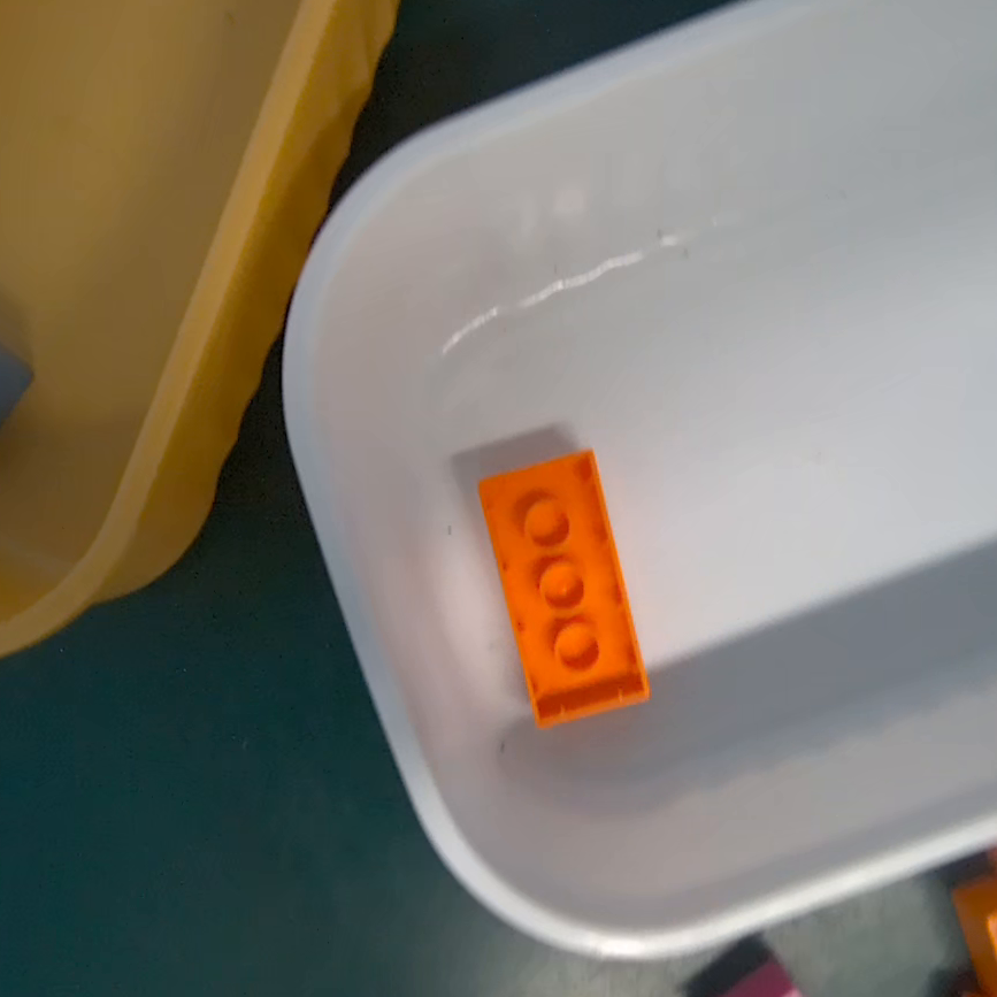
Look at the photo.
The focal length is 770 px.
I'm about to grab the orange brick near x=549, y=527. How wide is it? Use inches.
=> Approx. 1.2 in
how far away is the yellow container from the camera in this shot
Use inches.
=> Approx. 8.0 in
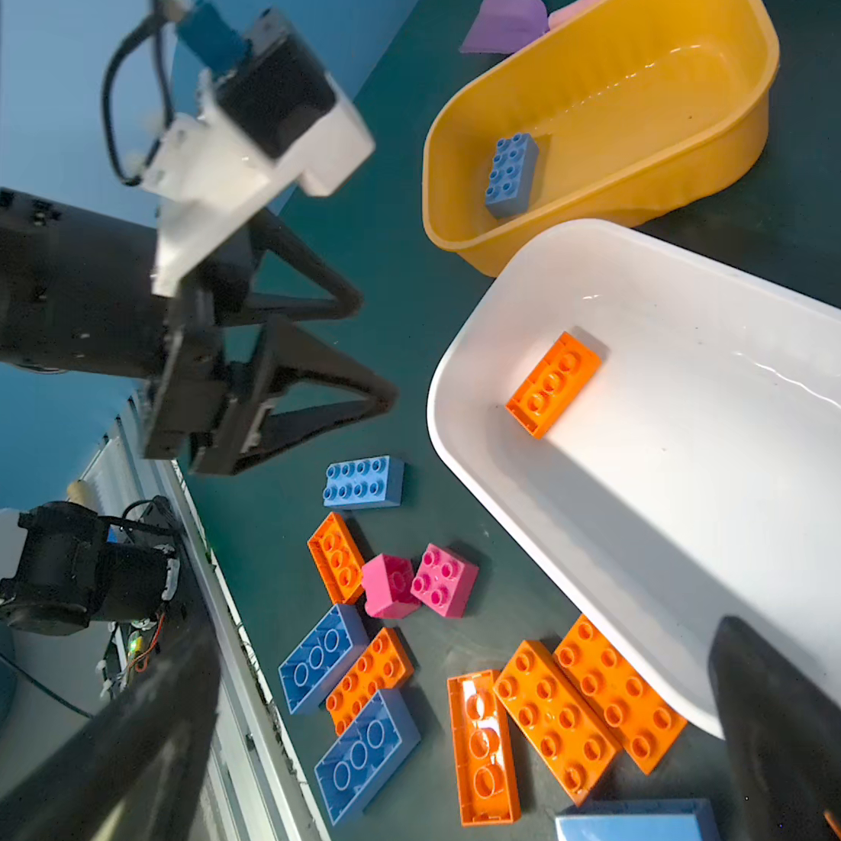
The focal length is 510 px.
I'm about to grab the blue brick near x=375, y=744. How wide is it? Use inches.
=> Approx. 1.6 in
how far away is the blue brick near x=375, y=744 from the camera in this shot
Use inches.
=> Approx. 12.1 in
